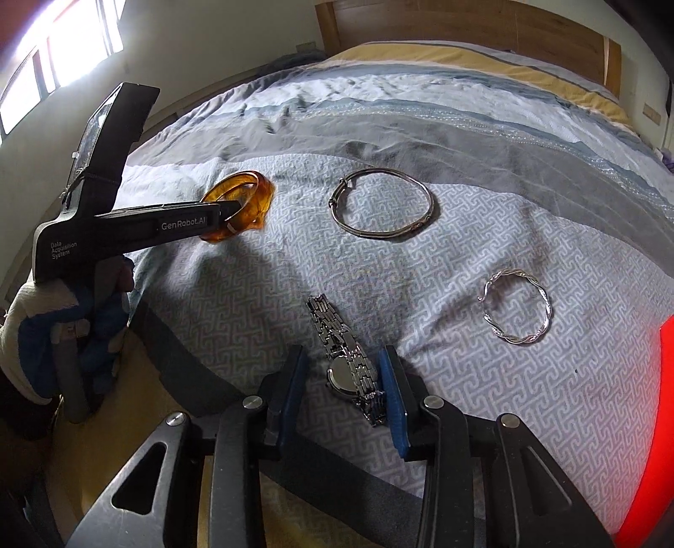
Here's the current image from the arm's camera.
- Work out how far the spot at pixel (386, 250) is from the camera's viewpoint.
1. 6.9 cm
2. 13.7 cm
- 2
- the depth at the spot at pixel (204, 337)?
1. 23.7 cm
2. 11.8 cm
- 2
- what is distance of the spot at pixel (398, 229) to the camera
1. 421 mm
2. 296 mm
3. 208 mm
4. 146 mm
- 4
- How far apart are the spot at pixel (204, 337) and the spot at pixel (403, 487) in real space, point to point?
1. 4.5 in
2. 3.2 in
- 1
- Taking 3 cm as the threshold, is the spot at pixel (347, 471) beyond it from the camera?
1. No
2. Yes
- 2
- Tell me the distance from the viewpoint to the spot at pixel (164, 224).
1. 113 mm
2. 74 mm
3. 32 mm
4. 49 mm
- 1
